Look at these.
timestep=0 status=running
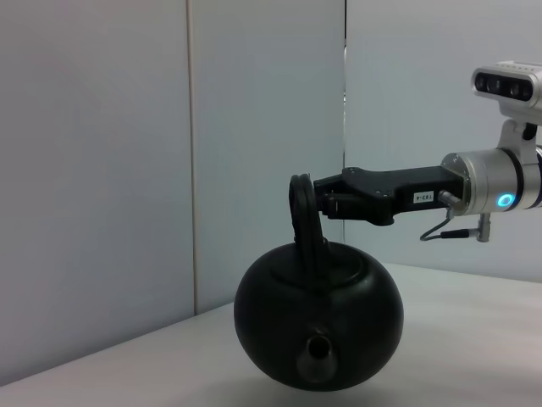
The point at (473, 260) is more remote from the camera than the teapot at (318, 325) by 493 millimetres.
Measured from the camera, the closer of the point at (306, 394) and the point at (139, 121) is the point at (306, 394).
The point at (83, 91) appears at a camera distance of 515 millimetres.
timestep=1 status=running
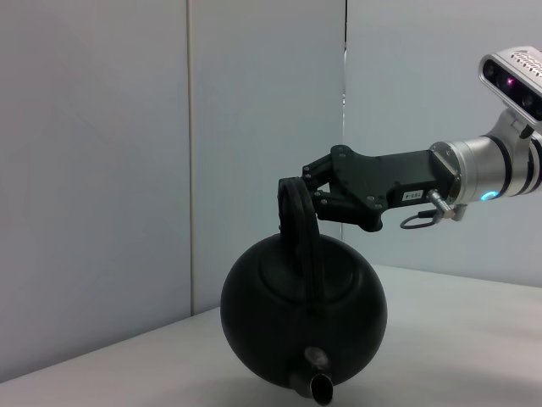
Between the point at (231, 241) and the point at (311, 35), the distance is 368 millimetres.
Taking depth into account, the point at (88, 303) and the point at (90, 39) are 267 millimetres apart.
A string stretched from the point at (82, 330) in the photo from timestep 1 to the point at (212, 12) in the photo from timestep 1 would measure 405 millimetres.
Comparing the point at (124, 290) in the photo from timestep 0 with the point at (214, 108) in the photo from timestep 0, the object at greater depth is the point at (214, 108) in the photo from timestep 0.
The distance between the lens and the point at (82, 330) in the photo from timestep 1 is 533 millimetres.
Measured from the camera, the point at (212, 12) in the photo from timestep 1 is 648 millimetres away.
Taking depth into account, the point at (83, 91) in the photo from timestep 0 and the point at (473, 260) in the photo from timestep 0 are 647 millimetres apart.
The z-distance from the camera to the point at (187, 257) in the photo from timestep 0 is 642 millimetres.
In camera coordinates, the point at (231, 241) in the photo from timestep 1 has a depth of 706 millimetres.
